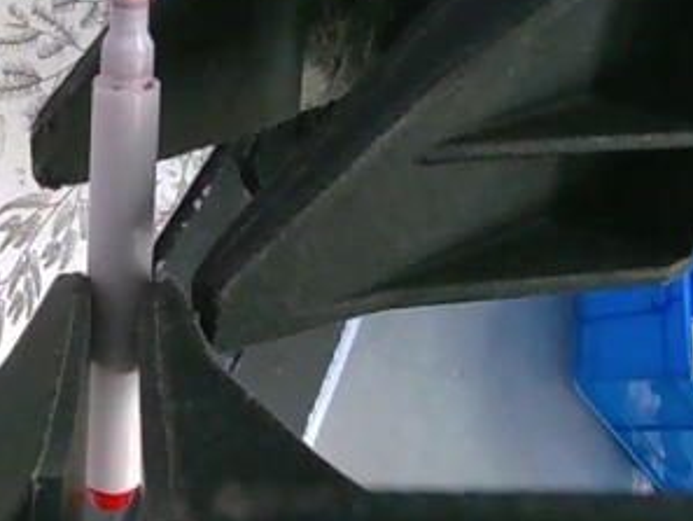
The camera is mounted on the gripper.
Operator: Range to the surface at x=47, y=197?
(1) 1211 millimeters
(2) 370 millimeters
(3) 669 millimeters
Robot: (2)
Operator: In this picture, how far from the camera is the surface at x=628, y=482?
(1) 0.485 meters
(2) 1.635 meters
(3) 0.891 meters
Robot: (3)
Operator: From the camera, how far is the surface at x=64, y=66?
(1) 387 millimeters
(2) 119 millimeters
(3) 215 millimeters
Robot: (1)
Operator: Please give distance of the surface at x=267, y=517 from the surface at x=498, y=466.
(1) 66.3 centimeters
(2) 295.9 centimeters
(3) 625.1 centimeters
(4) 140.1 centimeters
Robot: (1)
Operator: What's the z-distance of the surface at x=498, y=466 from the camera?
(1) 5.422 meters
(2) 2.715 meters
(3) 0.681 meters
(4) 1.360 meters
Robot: (3)
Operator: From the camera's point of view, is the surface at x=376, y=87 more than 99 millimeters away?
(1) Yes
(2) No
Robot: (1)
